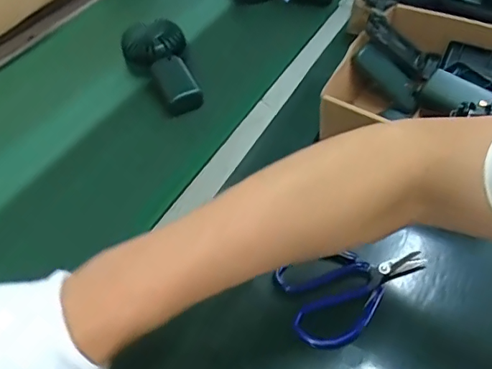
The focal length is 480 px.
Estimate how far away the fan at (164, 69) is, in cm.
62.8
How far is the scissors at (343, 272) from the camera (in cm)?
40.6
